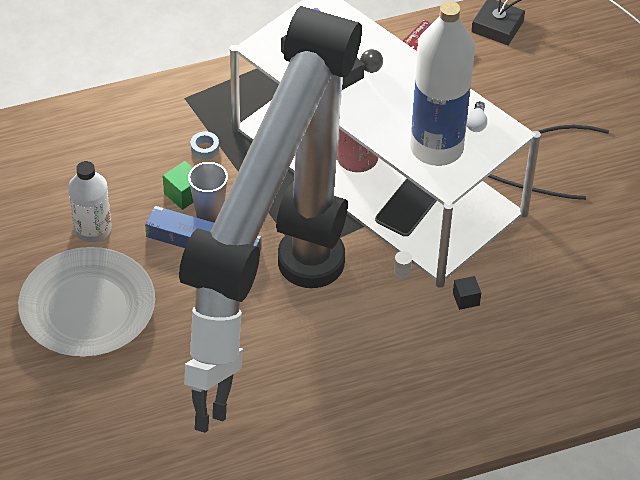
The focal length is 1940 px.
Q: From this vantage point, how far off is the block at [178, 185]? (in m)
A: 3.29
Q: Could you estimate how far point [280, 241] is from the camera? (in m)
A: 3.24
Q: How far is the cube at [467, 292] from where the picture was taken? (in m)
A: 3.18
Q: Find the distance between the cube at [467, 292] and the ball at [372, 60]. (in m)
A: 0.42
Q: How far from the camera would you say the bottle at [89, 204] is? (in m)
A: 3.20
Q: What's the camera depth reading for the ball at [372, 60]? (in m)
A: 3.22
Q: Report the point-to-point distance between point [280, 241] and the block at [178, 185]. (in m)
A: 0.20
